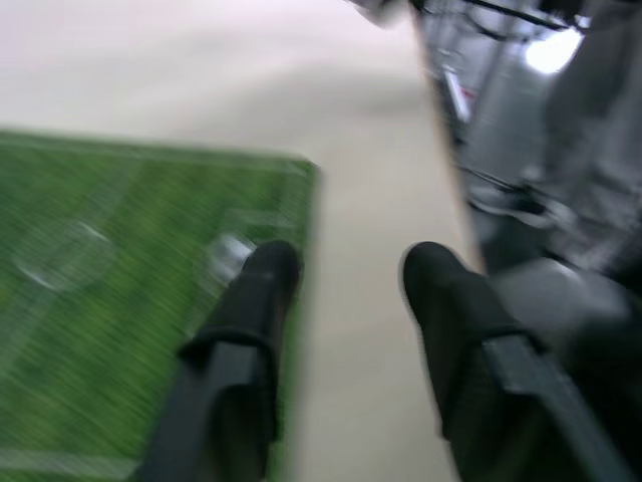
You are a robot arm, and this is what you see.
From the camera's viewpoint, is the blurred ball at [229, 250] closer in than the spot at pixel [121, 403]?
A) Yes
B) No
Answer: B
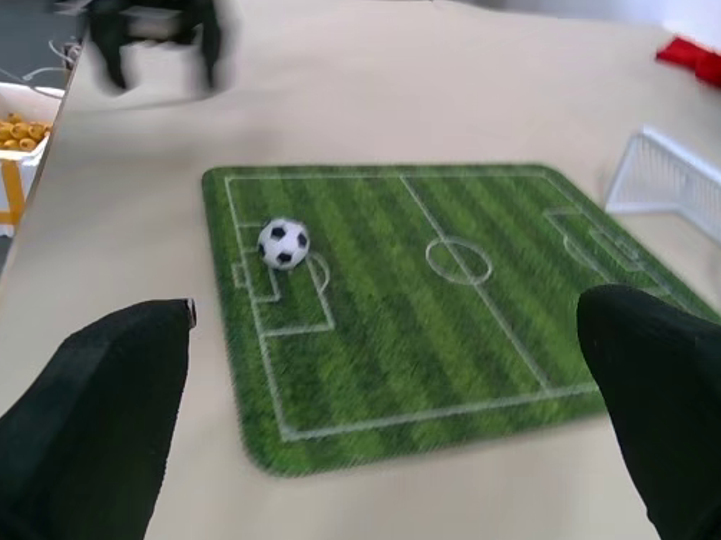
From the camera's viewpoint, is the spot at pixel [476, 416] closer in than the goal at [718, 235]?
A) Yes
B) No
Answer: A
